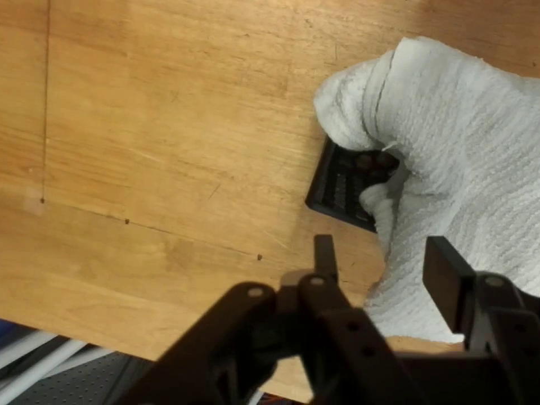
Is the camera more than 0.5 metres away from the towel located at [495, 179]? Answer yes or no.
No
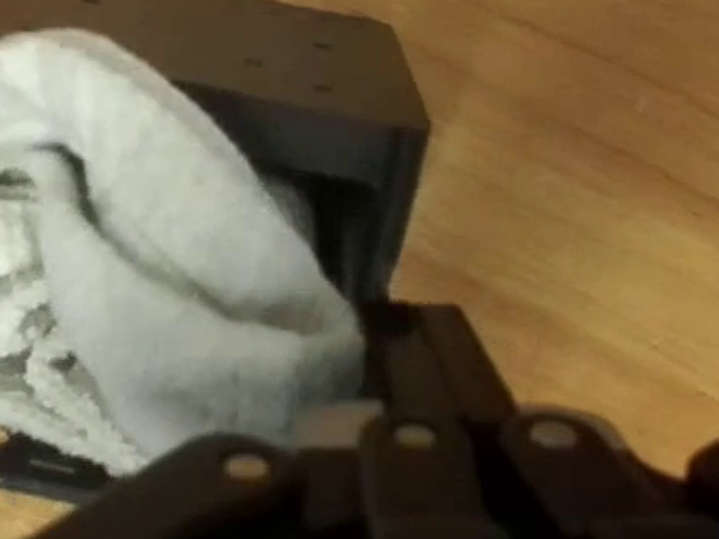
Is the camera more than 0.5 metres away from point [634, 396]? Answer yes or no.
No
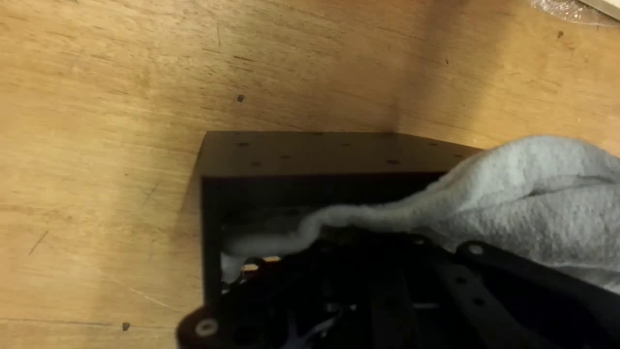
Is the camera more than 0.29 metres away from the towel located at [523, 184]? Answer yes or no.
No
